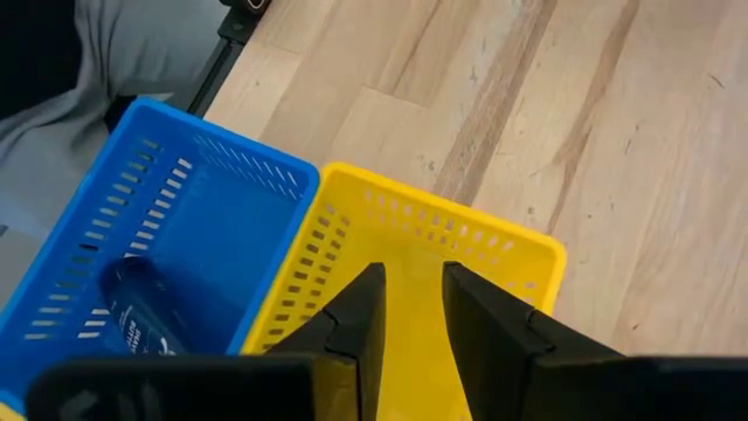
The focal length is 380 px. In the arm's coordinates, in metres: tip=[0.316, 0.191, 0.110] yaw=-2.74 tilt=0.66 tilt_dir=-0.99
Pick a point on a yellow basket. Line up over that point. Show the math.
Yellow basket: at (378, 221)
Spot straight below the gripper: (422, 301)
Offset right in the image ≈ -0.022 m
Offset up in the image ≈ 0.042 m
Image right, in the arm's axes = (cos(yaw), sin(yaw)) = (cos(-2.74), sin(-2.74)) = (-0.920, -0.391)
Image up, in the arm's axes = (-sin(yaw), cos(yaw)) = (0.391, -0.920)
Move = offset right × image right + offset up × image up = -0.022 × (-0.920, -0.391) + 0.042 × (0.391, -0.920) = (0.037, -0.030) m
New position = tip + move = (0.316, 0.191) + (0.037, -0.030) = (0.353, 0.161) m
Distance to move = √(0.037² + (-0.030)²) = 0.048 m
Lined up to begin with (within 0.02 m)? 0.048 ≥ 0.02, so no
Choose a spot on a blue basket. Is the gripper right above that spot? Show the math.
Blue basket: at (193, 198)
Spot straight below the gripper: (422, 301)
Offset right in the image ≈ -0.139 m
Offset up in the image ≈ 0.063 m
Image right, in the arm's axes = (cos(yaw), sin(yaw)) = (cos(-2.74), sin(-2.74)) = (-0.920, -0.391)
Image up, in the arm's axes = (-sin(yaw), cos(yaw)) = (0.391, -0.920)
Move = offset right × image right + offset up × image up = -0.139 × (-0.920, -0.391) + 0.063 × (0.391, -0.920) = (0.153, -0.004) m
New position = tip + move = (0.316, 0.191) + (0.153, -0.004) = (0.469, 0.187) m
Distance to move = √(0.153² + (-0.004)²) = 0.153 m
Lined up (within 0.02 m)? 0.153 ≥ 0.02, so no
